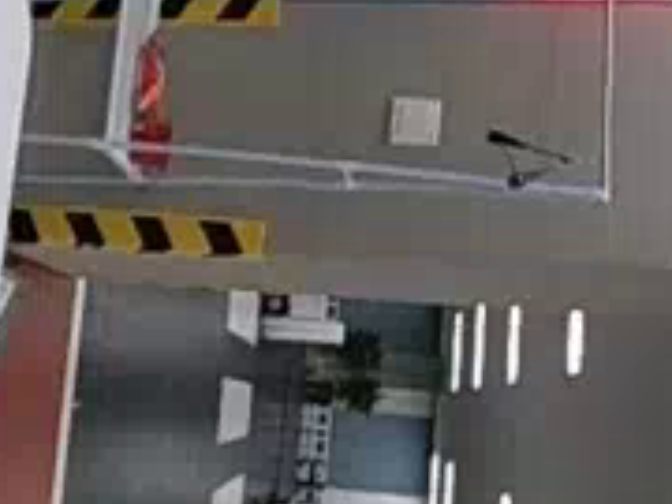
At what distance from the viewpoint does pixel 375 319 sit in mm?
14180

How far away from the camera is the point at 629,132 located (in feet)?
6.951

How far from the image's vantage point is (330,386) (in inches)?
553.63

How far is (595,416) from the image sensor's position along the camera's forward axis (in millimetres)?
5831

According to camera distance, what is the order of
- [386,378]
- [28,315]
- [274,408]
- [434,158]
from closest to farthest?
[434,158], [28,315], [274,408], [386,378]

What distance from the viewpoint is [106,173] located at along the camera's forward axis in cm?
210.7

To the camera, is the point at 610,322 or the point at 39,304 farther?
the point at 610,322

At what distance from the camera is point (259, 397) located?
29.313ft

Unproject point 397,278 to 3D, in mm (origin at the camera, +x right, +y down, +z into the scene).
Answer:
(169, 79, 2422)

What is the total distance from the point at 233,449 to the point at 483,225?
5.530m

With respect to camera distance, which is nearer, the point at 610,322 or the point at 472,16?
the point at 472,16

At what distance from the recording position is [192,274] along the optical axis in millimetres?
2475

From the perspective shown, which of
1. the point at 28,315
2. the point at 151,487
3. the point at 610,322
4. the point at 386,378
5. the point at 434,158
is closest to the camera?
the point at 434,158

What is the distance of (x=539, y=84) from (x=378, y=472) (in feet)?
40.774

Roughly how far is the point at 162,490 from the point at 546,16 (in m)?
3.526

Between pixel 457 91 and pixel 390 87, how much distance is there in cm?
16.8

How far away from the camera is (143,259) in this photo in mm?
2263

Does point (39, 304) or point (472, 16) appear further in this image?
point (39, 304)

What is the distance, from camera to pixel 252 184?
203.3 cm

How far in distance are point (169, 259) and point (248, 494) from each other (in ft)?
22.205

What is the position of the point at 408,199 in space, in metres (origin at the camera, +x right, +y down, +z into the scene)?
(0.173, -0.129, 2.104)

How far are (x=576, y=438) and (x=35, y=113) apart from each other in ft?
16.663

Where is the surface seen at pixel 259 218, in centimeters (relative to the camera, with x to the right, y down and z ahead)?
(-20.5, -8.6, 210.9)
